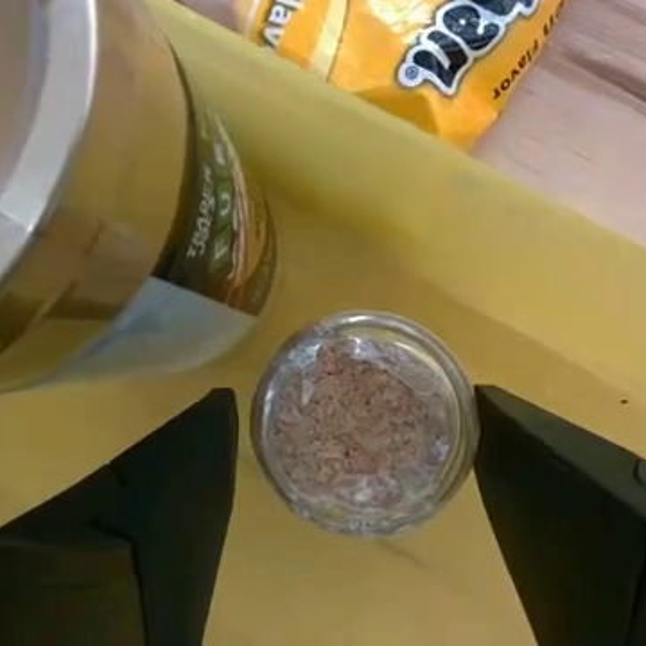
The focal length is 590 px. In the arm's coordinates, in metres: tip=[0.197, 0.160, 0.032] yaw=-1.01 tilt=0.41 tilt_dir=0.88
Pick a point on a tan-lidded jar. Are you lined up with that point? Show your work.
Tan-lidded jar: at (363, 415)
Where the gripper would land: (367, 420)
Offset right in the picture ≈ -0.001 m
Offset up in the picture ≈ 0.003 m
Picture right, in the arm's axes = (cos(yaw), sin(yaw)) = (cos(-1.01), sin(-1.01)) = (0.532, -0.847)
Picture up, in the arm's axes = (-sin(yaw), cos(yaw)) = (0.847, 0.532)
Move = offset right × picture right + offset up × picture up = -0.001 × (0.532, -0.847) + 0.003 × (0.847, 0.532) = (0.002, 0.002) m
Target = tip + move = (0.197, 0.160) + (0.002, 0.002) = (0.199, 0.162) m
Length of the move = √(0.002² + 0.002²) = 0.003 m
Lined up (within 0.02 m)? 0.003 < 0.02, so yes
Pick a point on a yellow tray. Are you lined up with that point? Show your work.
Yellow tray: at (578, 323)
Where the gripper would land: (367, 420)
Offset right in the picture ≈ 0.052 m
Offset up in the picture ≈ 0.019 m
Picture right, in the arm's axes = (cos(yaw), sin(yaw)) = (cos(-1.01), sin(-1.01)) = (0.532, -0.847)
Picture up, in the arm's axes = (-sin(yaw), cos(yaw)) = (0.847, 0.532)
Move = offset right × picture right + offset up × picture up = 0.052 × (0.532, -0.847) + 0.019 × (0.847, 0.532) = (0.044, -0.034) m
Target = tip + move = (0.197, 0.160) + (0.044, -0.034) = (0.241, 0.126) m
Length of the move = √(0.044² + (-0.034)²) = 0.056 m
Lined up (within 0.02 m)? 0.056 ≥ 0.02, so no
